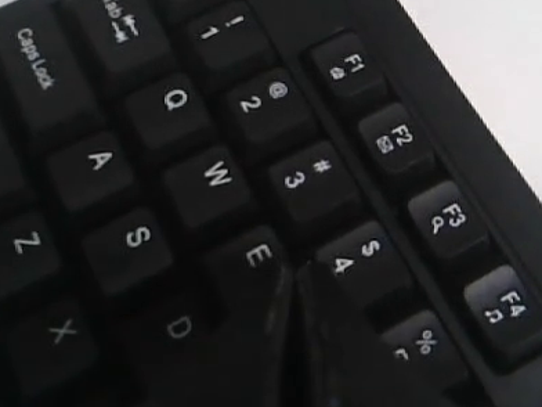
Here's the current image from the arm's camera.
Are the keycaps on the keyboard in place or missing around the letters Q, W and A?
in place

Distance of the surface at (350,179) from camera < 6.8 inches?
yes

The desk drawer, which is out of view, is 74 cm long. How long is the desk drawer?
74 cm

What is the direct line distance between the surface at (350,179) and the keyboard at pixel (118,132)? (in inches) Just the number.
1.9

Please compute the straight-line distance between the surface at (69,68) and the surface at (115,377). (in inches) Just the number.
2.5

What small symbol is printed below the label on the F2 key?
an envelope

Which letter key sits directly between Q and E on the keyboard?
The W key is between Q and E.

